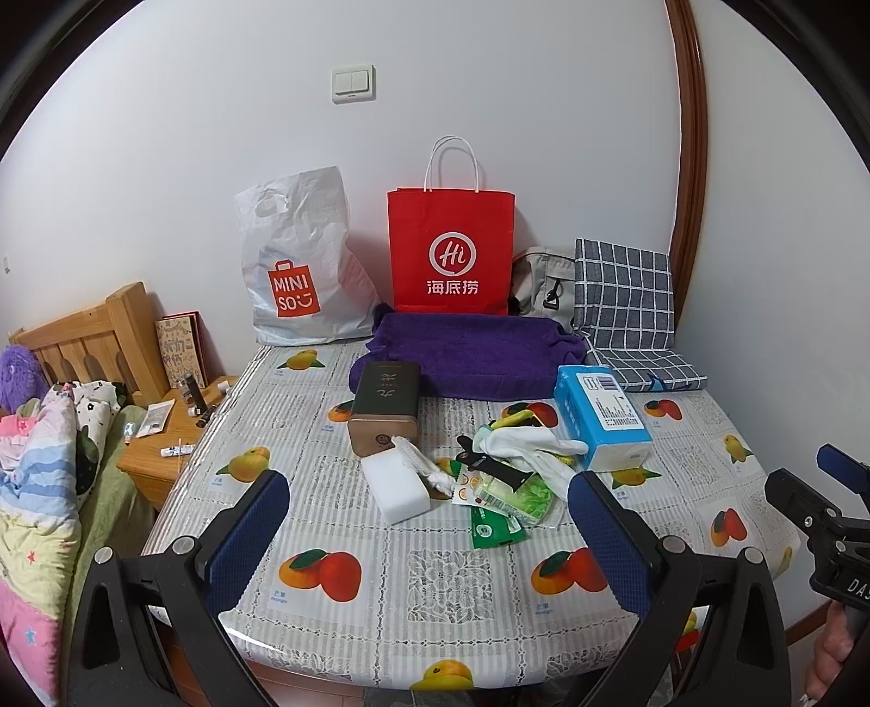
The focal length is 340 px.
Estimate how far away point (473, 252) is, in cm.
57.0
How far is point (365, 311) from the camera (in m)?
0.603
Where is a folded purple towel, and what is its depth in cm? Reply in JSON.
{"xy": [473, 353], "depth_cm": 58.3}
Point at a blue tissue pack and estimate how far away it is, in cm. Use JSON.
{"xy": [603, 415], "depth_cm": 36.9}
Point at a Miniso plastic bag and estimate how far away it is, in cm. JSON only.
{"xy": [302, 272], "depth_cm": 49.4}
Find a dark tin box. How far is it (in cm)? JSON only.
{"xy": [384, 404], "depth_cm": 38.3}
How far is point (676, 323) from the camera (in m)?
0.717
